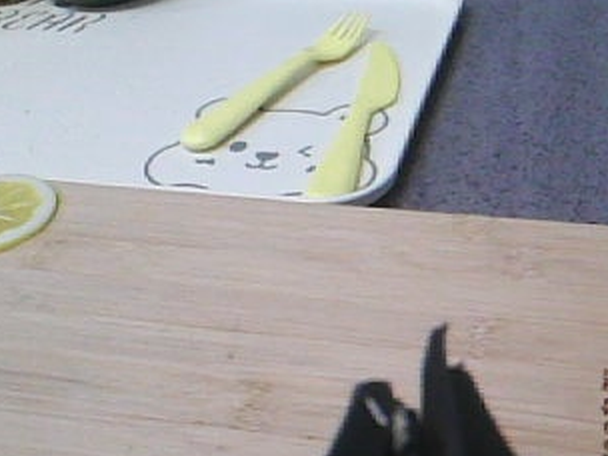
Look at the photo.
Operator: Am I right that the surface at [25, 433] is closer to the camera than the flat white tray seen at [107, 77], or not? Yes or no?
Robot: yes
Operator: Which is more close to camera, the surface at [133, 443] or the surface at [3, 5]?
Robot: The surface at [133, 443], it seems.
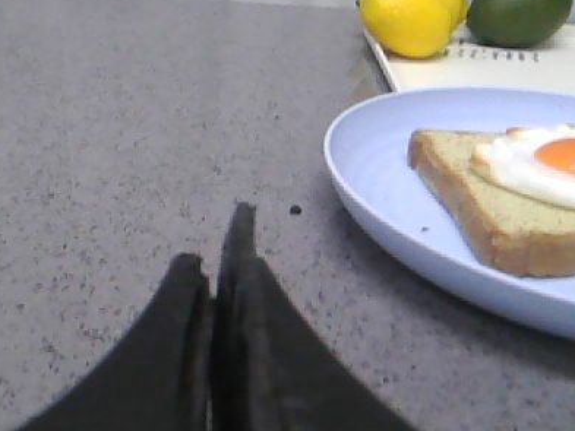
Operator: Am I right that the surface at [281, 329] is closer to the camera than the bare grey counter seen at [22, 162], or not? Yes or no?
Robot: yes
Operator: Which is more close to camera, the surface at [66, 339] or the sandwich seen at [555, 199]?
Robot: The surface at [66, 339], it seems.
